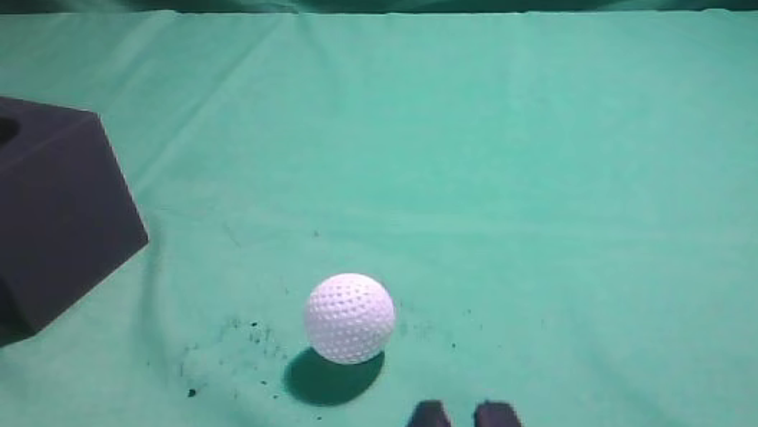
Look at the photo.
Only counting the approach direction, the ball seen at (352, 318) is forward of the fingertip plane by 6 inches.
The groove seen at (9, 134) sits 14 inches from the camera.
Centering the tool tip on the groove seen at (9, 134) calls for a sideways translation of 8 inches left.
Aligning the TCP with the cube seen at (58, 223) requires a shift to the left.
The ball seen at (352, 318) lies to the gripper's left.
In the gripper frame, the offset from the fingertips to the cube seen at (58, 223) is 7 inches left, 2 inches down and 9 inches forward.
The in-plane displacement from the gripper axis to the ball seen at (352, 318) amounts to 2 inches left and 3 inches down.
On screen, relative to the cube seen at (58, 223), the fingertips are lower.
